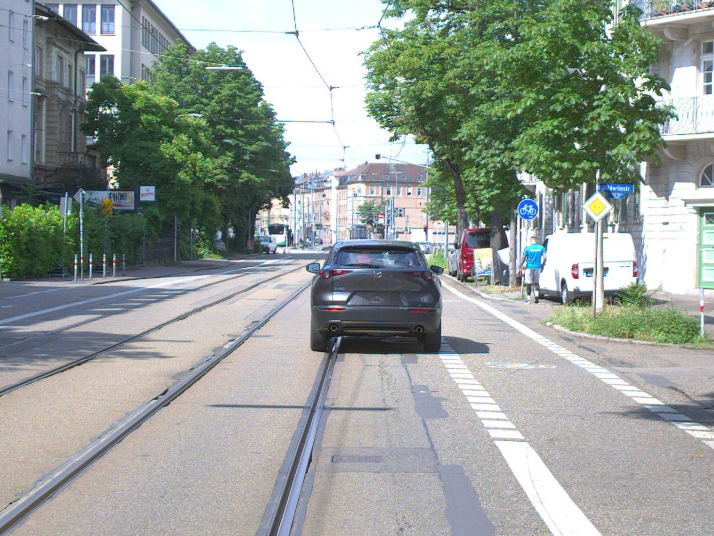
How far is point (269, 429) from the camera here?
13.1 meters

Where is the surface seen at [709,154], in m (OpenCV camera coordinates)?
(9.90, -3.16, 45.23)

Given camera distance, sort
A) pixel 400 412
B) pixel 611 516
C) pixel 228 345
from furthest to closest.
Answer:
pixel 228 345 > pixel 400 412 > pixel 611 516

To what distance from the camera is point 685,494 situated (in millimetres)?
10227

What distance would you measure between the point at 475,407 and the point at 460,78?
34.5 m

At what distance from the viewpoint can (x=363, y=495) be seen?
9901mm

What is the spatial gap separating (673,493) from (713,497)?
0.85ft

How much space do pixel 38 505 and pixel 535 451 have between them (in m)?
4.16

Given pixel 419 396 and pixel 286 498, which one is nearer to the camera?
pixel 286 498

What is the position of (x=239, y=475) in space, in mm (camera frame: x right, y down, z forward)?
(-764, 1333, 10461)

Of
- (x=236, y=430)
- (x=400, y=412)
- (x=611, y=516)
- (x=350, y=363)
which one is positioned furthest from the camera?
(x=350, y=363)

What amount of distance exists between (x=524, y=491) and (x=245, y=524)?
2.07 m

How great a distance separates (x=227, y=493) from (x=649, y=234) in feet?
141

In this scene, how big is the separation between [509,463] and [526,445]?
3.50ft

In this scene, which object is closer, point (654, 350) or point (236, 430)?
point (236, 430)

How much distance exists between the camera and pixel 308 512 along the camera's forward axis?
9.12 metres

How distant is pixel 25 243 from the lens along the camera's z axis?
2045 inches

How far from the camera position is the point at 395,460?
11.5 m

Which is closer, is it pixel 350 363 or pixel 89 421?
pixel 89 421

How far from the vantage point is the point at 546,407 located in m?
15.4

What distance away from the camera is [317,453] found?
11673 millimetres

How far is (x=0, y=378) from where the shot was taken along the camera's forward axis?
1721cm

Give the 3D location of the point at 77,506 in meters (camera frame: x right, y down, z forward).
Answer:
(-1.62, 1.37, 9.37)
